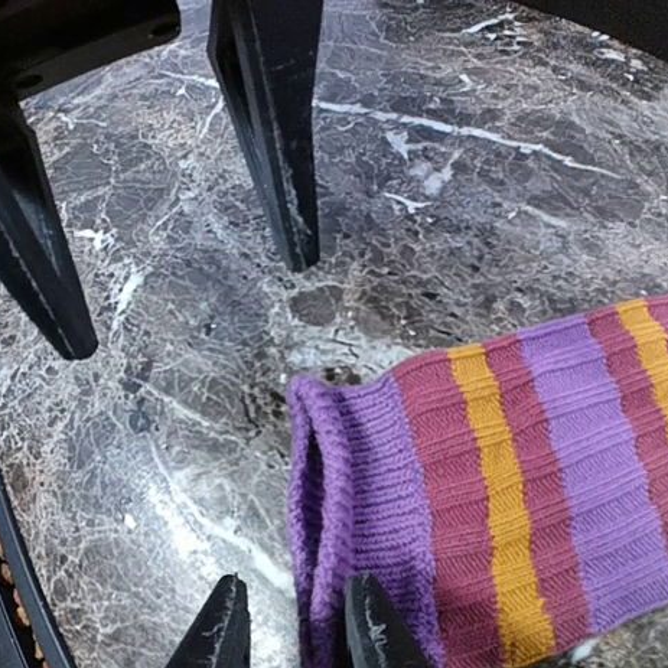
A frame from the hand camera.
1. I want to touch the striped cloth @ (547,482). How should I move, in my own frame (inches)? A rough figure will do.
Right 2 in / up 1 in / forward 1 in
